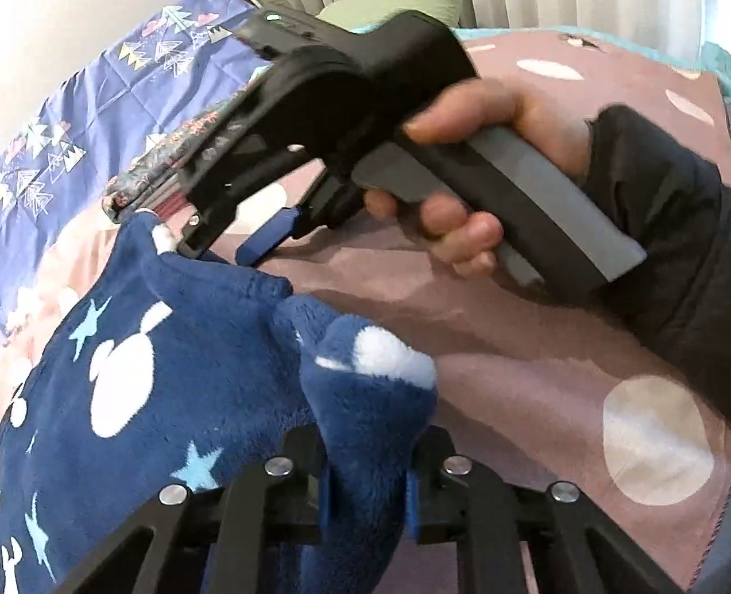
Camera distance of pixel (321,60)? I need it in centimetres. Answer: The camera is 11.1 centimetres from pixel (321,60).
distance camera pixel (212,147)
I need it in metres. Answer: I'd estimate 0.133 metres.
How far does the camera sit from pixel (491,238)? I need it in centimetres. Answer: Looks like 14.0 centimetres.
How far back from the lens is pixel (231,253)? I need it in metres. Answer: 0.276 metres or so.
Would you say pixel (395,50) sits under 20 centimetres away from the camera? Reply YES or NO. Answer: YES
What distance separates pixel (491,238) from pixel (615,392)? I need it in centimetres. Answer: Looks like 9.4 centimetres.
